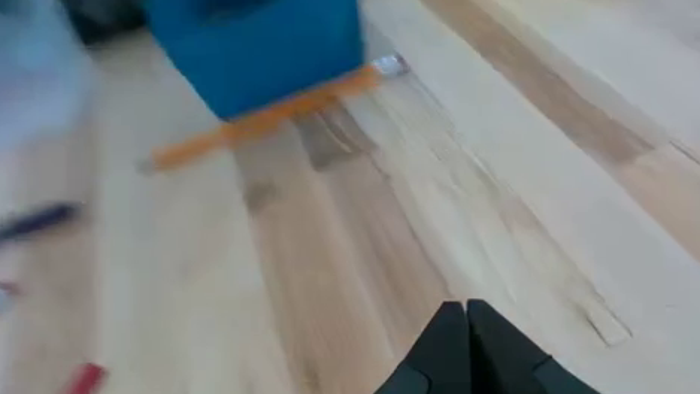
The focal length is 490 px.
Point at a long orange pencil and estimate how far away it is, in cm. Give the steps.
Pixel: (270, 114)
Endpoints: (147, 169), (403, 63)
Size in the image = sqrt((403 - 147)^2 + (169 - 63)^2) = 277 px
True size: about 18.5 cm
Depth = focal length * true size / size in the image = 490 * 18.5 / 277 = 32.7 cm
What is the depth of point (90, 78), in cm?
41.2
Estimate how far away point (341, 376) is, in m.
0.199
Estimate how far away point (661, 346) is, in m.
0.184
